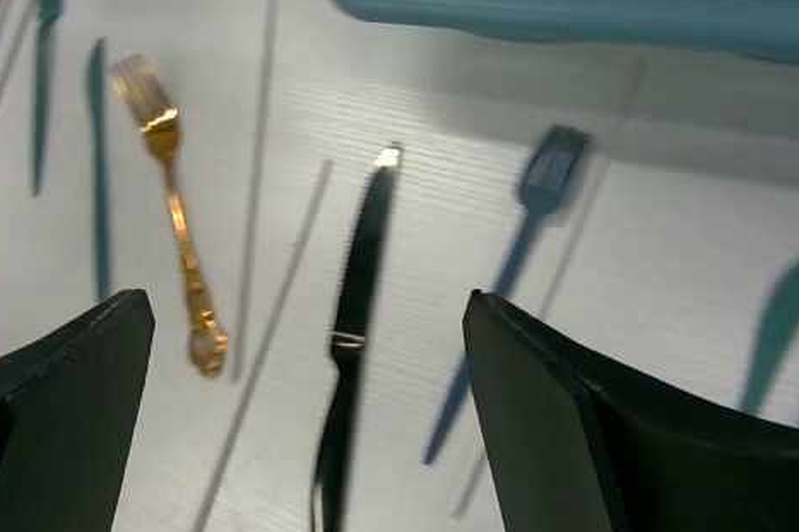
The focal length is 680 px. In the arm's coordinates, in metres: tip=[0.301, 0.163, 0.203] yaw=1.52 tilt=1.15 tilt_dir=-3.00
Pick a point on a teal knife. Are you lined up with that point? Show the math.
Teal knife: pixel (794, 291)
Spot straight below the gripper: (472, 347)
Error right in the image ≈ 0.134 m
Error up in the image ≈ 0.020 m
Image right, in the arm's axes = (cos(yaw), sin(yaw)) = (cos(1.52), sin(1.52)) = (0.051, 0.999)
Image up, in the arm's axes = (-sin(yaw), cos(yaw)) = (-0.999, 0.051)
Move = error right * image right + error up * image up = 0.134 * (0.051, 0.999) + 0.020 * (-0.999, 0.051) = (-0.013, 0.135) m
Target = tip + move = (0.301, 0.163) + (-0.013, 0.135) = (0.288, 0.298) m
Length of the move = sqrt((-0.013)^2 + 0.135^2) = 0.136 m
Lined up (within 0.02 m)? 0.136 >= 0.02, so no
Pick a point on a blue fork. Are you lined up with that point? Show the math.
Blue fork: pixel (555, 163)
Spot straight below the gripper: (472, 347)
Error right in the image ≈ 0.046 m
Error up in the image ≈ 0.084 m
Image right, in the arm's axes = (cos(yaw), sin(yaw)) = (cos(1.52), sin(1.52)) = (0.051, 0.999)
Image up, in the arm's axes = (-sin(yaw), cos(yaw)) = (-0.999, 0.051)
Move = error right * image right + error up * image up = 0.046 * (0.051, 0.999) + 0.084 * (-0.999, 0.051) = (-0.082, 0.050) m
Target = tip + move = (0.301, 0.163) + (-0.082, 0.050) = (0.219, 0.213) m
Length of the move = sqrt((-0.082)^2 + 0.050^2) = 0.096 m
Lined up (within 0.02 m)? 0.096 >= 0.02, so no
